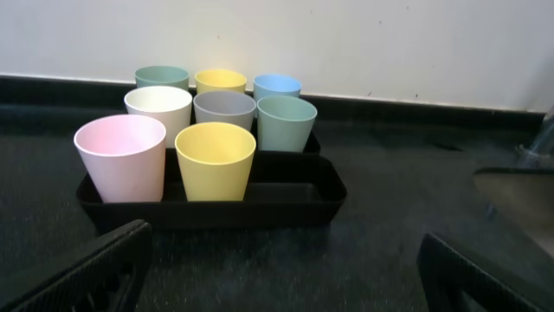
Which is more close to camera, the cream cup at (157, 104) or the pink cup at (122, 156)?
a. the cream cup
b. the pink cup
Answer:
b.
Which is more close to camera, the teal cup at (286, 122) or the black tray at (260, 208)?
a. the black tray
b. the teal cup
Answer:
a.
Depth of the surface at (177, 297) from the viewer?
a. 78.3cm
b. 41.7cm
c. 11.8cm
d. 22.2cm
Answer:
d.
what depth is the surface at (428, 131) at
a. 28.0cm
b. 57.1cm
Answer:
b.
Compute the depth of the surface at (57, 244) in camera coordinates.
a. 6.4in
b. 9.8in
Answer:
b.
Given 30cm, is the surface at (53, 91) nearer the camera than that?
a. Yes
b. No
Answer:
b.
